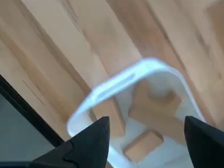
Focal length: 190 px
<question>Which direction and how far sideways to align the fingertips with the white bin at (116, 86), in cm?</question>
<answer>left by 3.2 cm</answer>
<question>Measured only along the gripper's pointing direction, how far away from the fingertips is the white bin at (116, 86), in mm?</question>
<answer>145 mm</answer>
